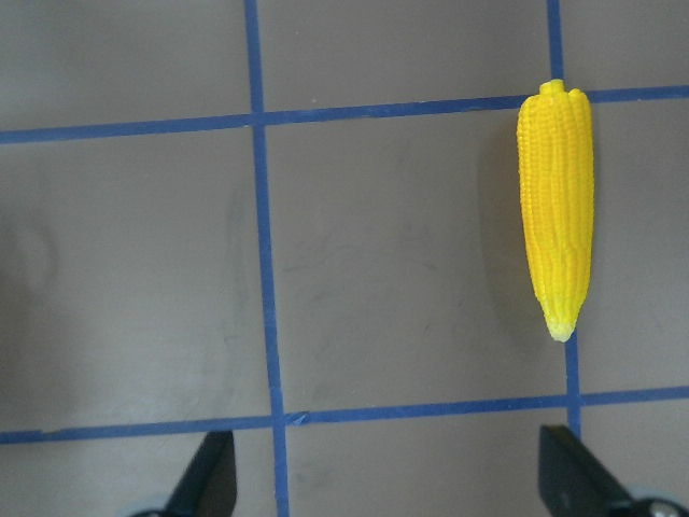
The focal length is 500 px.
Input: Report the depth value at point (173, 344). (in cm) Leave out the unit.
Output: 39.8
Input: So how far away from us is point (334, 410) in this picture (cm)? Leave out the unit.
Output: 40.0
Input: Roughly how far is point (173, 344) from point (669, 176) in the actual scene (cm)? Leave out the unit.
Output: 41.3
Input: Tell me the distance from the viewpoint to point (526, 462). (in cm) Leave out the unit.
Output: 40.1
